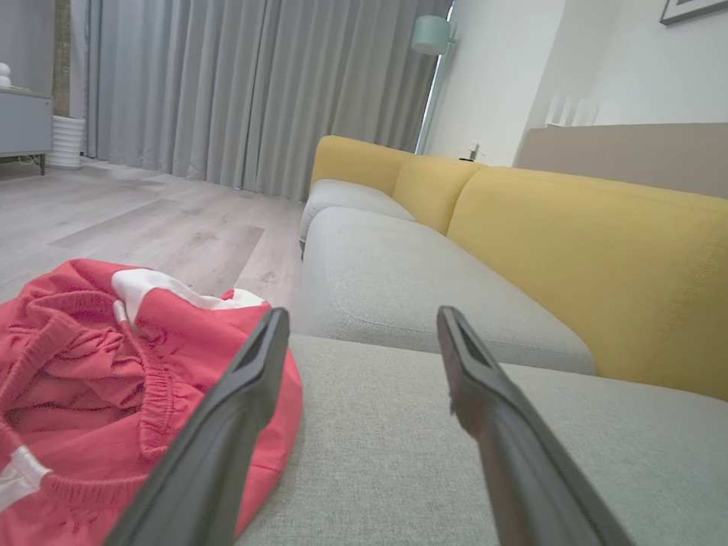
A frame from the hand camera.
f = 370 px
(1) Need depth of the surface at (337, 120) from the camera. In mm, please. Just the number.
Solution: 3504
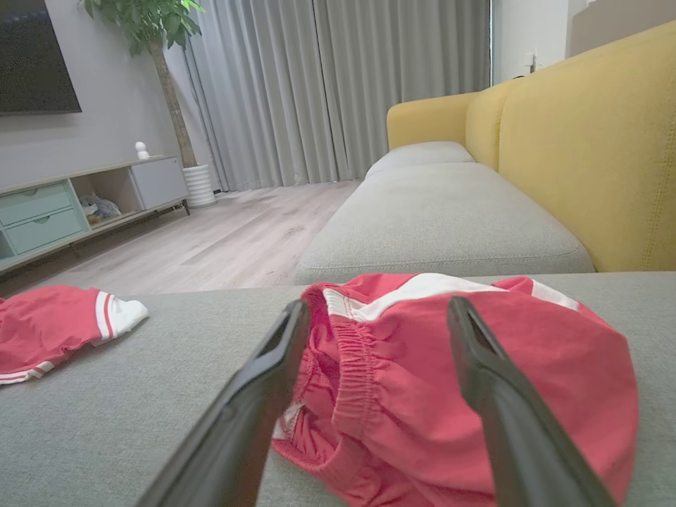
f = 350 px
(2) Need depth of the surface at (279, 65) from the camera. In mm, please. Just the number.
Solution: 3595
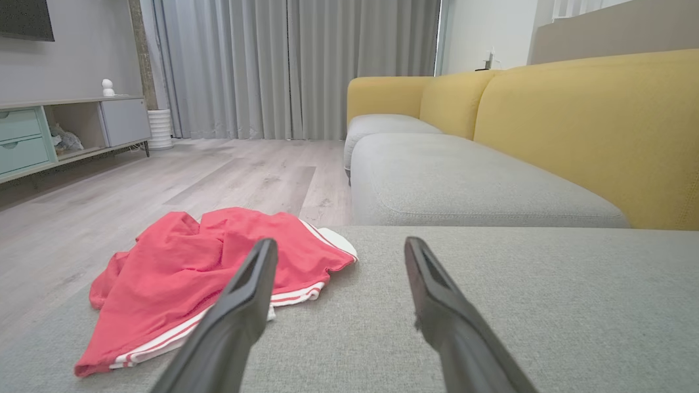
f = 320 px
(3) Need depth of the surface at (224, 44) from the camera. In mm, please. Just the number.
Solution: 3465
